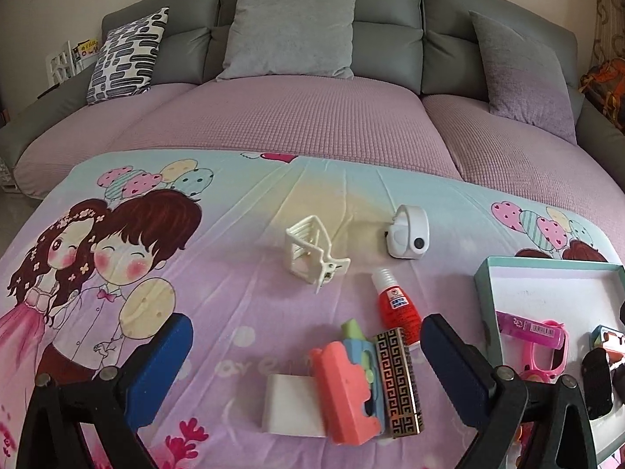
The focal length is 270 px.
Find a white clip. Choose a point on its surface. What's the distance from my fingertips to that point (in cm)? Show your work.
Where the fingertips would meet: at (304, 309), depth: about 13.1 cm
White clip: at (314, 258), depth: about 20.5 cm
Forward = object depth - fingertip depth = 20.5 - 13.1 = 7.4 cm
Right of the fingertips: about 0.8 cm
Down from the fingertips: about -2.0 cm
Total distance = sqrt(forward^2 + right^2 + down^2) = sqrt(7.4^2 + 0.8^2 + (-2.0)^2) = 7.7 cm
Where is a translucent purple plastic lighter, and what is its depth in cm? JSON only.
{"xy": [514, 325], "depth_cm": 16.9}
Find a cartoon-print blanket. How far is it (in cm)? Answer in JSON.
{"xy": [141, 236], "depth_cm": 26.4}
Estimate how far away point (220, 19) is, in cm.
77.7
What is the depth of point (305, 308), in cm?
21.7
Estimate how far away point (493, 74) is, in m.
0.541
